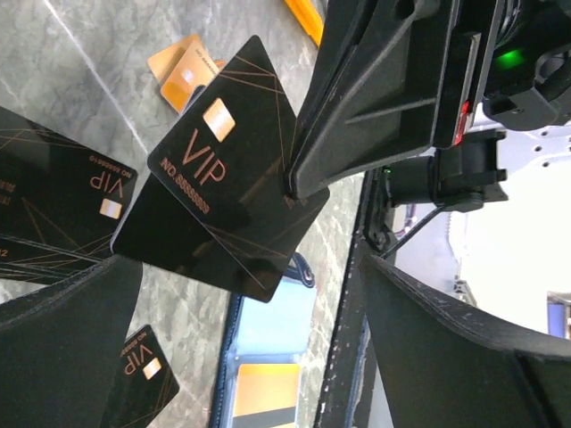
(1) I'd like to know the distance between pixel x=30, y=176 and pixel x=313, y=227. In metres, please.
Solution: 0.267m
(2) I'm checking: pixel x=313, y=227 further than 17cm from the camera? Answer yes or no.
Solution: Yes
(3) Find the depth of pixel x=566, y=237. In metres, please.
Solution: 1.491m
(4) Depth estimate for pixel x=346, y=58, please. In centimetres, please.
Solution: 15.6cm
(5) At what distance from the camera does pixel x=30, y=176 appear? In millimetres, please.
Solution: 170mm
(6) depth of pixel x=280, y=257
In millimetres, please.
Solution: 159mm
